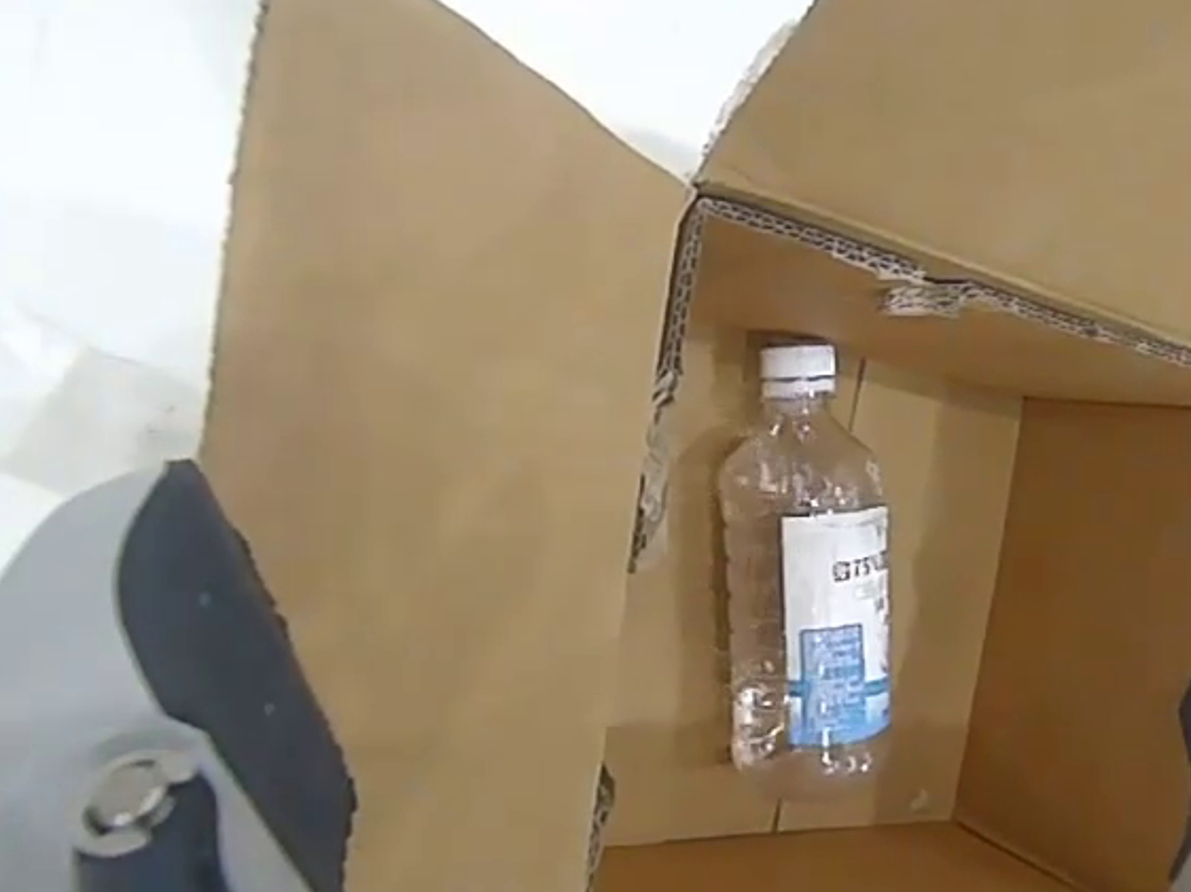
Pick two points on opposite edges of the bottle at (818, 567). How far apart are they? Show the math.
Real span ≈ 6.3 cm
Edges: (727, 572), (886, 565)
Span in pixels = √((886 - 727)² + (572 - 565)²) = 159 px
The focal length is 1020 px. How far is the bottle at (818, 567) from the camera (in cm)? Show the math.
Distance from the camera = focal length · real span / span in pixels = 1020 · 6.3 / 159 = 40.4 cm
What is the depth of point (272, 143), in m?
0.146
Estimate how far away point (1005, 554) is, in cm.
51.9
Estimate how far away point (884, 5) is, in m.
0.197
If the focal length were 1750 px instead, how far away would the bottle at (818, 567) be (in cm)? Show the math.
Distance from the camera = focal length · real span / span in pixels = 1750 · 6.3 / 159 = 69.3 cm
